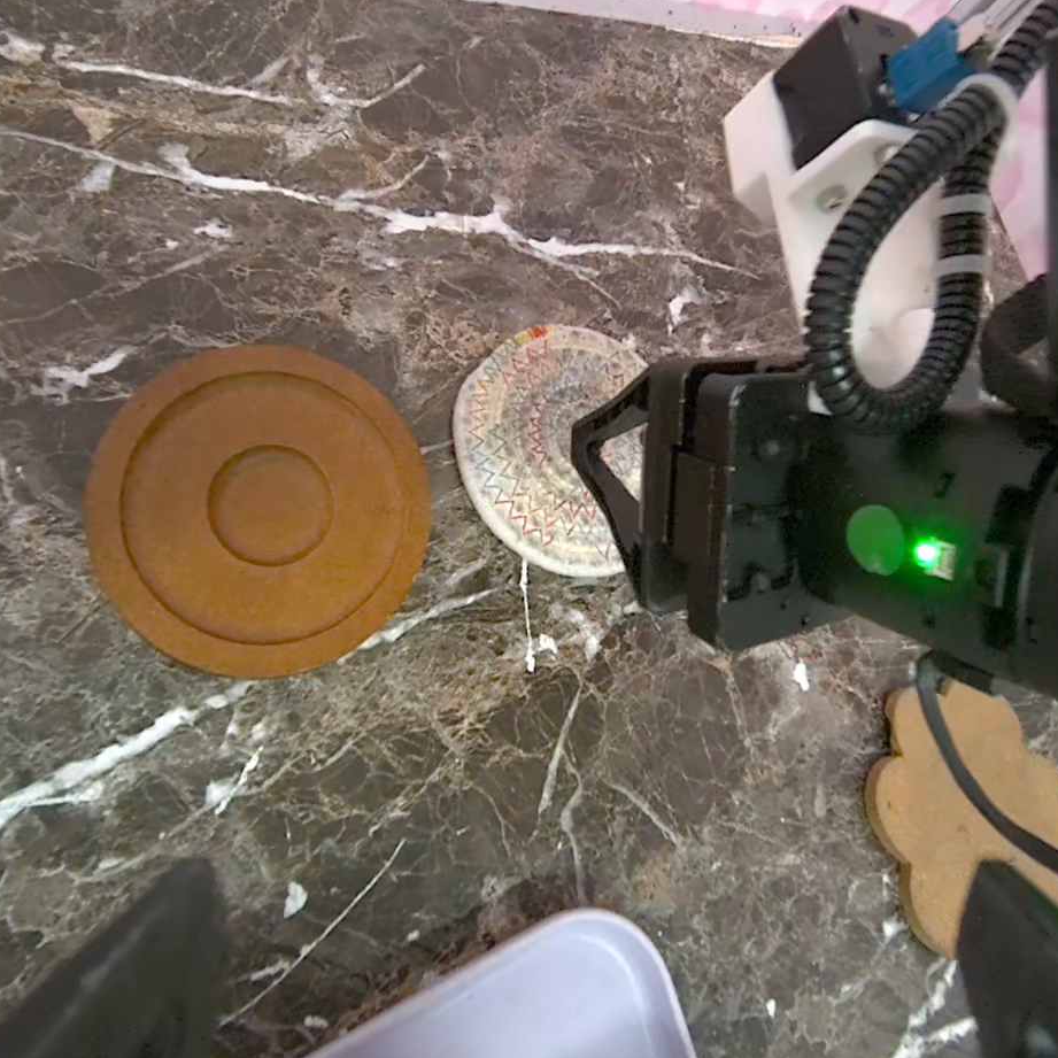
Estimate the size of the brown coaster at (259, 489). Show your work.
Physical size ≈ 10.8 cm
Opposite edges: (257, 346), (257, 677)
Size in the image = 677 − 346 = 331 px
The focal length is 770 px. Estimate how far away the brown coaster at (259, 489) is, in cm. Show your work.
Distance = focal length × physical size ÷ size in the image = 770 × 10.8 ÷ 331 = 25.1 cm
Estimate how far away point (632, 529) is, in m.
0.239
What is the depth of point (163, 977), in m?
0.080
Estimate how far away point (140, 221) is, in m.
0.286
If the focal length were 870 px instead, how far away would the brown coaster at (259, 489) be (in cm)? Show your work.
Distance = focal length × physical size ÷ size in the image = 870 × 10.8 ÷ 331 = 28.4 cm
